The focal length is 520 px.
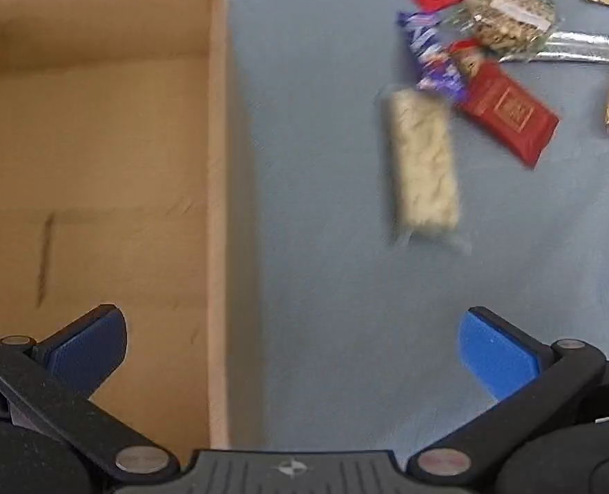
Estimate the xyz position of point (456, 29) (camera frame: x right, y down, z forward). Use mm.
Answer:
(134, -187, 405)

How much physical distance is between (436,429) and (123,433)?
27.5cm

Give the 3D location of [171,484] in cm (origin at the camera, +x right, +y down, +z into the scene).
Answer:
(-1.6, 3.0, 5.8)

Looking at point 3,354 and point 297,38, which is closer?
point 3,354

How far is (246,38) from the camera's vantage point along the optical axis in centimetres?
41.1

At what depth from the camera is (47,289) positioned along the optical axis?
0.313 meters

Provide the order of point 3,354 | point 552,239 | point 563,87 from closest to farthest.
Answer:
point 3,354
point 552,239
point 563,87

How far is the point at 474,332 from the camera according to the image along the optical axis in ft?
0.422

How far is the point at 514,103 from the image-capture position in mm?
367

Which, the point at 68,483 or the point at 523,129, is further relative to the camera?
the point at 523,129

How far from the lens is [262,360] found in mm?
324

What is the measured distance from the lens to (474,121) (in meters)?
0.376

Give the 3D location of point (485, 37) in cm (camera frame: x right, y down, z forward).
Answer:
(15.4, -17.2, 38.7)

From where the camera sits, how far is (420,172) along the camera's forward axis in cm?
33.8

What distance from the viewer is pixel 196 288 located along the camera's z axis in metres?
0.312

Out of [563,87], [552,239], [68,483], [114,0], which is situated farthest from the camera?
[563,87]

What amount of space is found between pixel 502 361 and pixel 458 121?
0.988 feet

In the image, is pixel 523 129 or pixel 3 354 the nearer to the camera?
pixel 3 354

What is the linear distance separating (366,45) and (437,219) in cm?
17.1

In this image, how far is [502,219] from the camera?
0.350m

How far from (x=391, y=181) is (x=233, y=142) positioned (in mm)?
141

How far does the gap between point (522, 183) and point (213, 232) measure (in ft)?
0.814

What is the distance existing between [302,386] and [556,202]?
0.226 m
